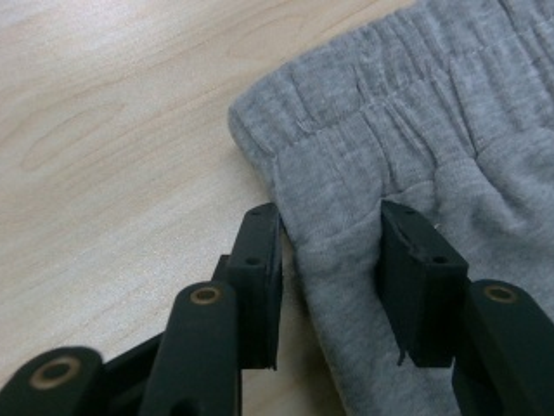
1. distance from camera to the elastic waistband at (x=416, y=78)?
9.4 cm
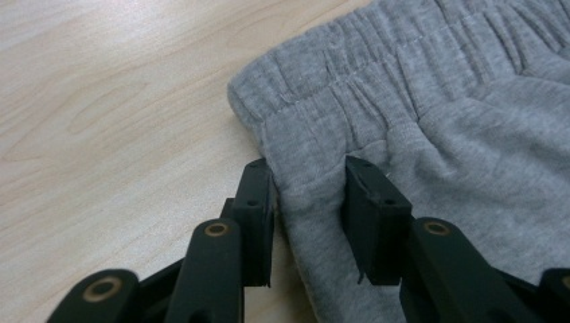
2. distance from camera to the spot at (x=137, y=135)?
12.3 cm
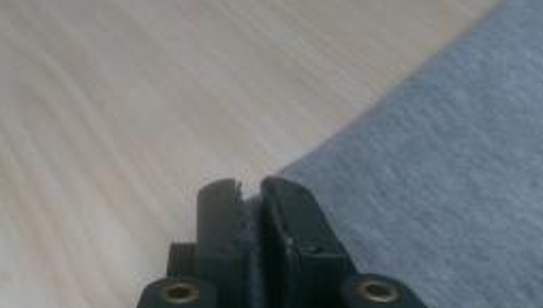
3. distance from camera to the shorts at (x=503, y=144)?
11.4 cm
